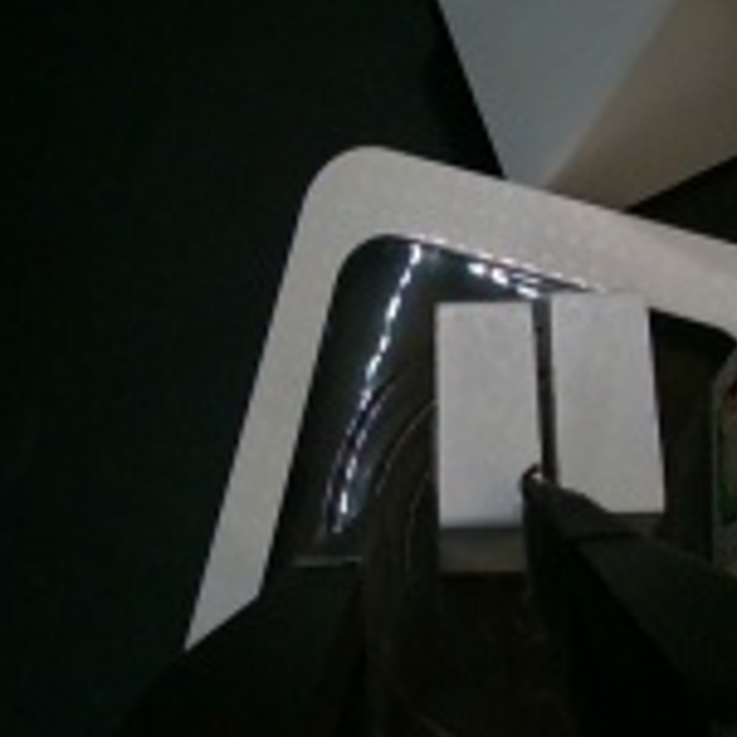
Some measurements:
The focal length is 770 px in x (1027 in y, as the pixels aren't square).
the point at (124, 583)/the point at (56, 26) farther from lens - The point at (56, 26)
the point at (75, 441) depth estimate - 21 cm
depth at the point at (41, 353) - 22 cm
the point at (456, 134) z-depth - 23 cm
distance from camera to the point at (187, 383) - 21 cm
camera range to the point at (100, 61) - 25 cm
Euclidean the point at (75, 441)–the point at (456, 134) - 13 cm
